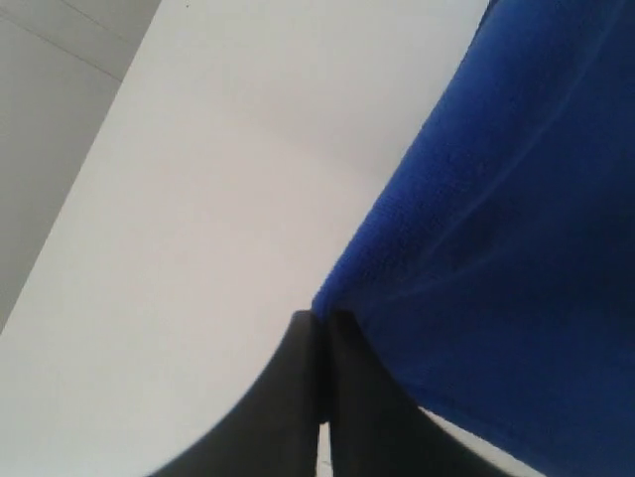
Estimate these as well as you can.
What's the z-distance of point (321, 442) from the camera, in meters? 0.105 m from the camera.
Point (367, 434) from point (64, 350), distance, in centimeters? They're about 42.0 cm apart.
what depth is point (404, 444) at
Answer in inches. Somewhere near 2.6 in.
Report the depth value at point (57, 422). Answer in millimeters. Approximately 400 mm.
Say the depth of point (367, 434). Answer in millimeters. Around 68 mm.
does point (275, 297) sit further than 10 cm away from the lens yes
